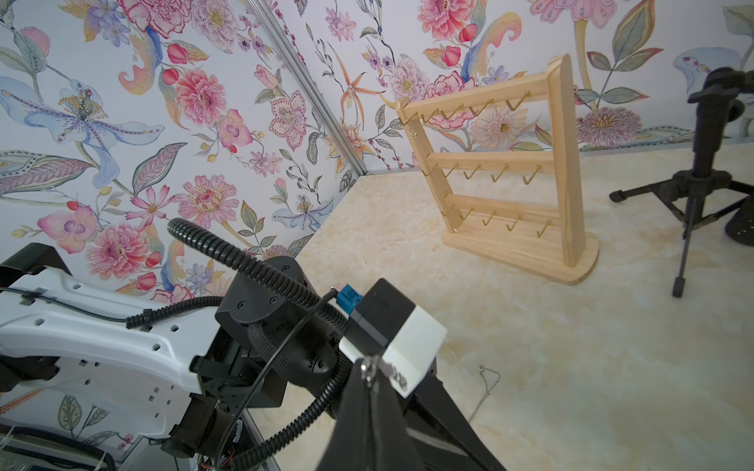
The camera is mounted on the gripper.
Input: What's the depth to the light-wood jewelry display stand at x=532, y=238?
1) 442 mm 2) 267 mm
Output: 1
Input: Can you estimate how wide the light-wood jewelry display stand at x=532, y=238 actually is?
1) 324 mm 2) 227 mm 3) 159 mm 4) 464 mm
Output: 2
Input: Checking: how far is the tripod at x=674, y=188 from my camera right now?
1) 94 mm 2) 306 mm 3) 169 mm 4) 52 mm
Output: 2
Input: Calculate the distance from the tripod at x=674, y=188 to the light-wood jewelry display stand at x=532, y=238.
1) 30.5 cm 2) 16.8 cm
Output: 2
